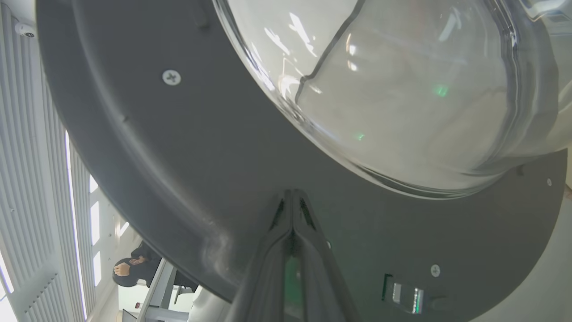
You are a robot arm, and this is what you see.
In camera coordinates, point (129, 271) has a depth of 1.36 m.
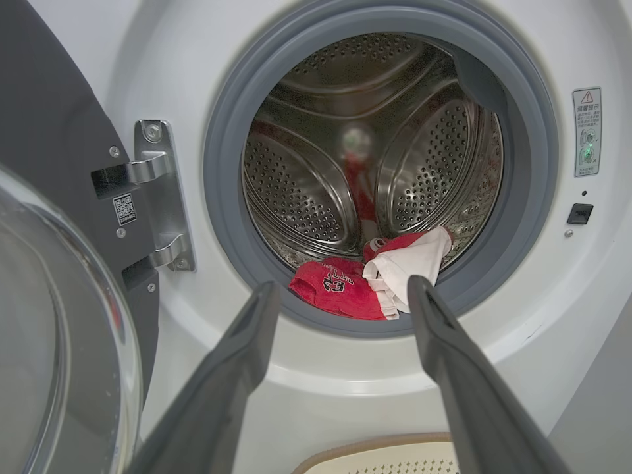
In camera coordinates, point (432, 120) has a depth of 0.52 m.
